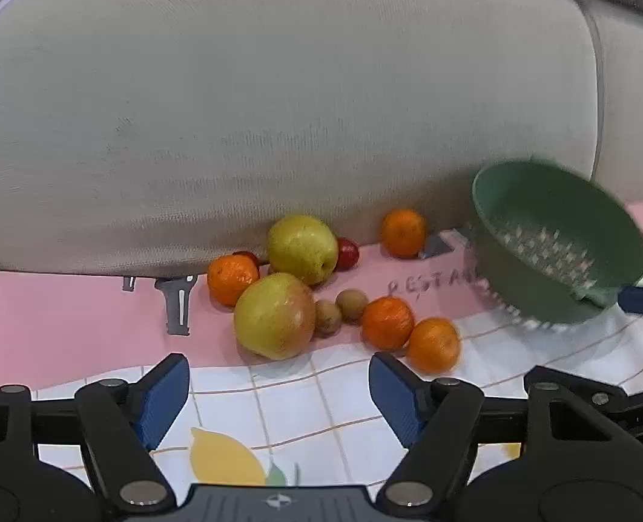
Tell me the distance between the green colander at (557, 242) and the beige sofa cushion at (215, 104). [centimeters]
38.0 centimeters
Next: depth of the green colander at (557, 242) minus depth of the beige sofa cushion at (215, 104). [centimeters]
9.3 centimeters
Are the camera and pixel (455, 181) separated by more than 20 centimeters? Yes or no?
yes
